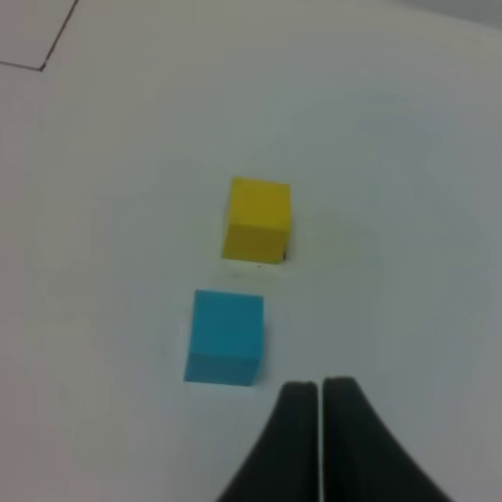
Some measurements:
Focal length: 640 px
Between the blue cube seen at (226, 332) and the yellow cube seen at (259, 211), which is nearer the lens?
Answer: blue cube
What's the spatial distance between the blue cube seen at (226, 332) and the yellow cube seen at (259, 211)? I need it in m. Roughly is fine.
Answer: 0.09
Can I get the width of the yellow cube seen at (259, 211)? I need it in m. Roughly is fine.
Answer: 0.04
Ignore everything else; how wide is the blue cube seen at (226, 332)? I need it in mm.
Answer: 39
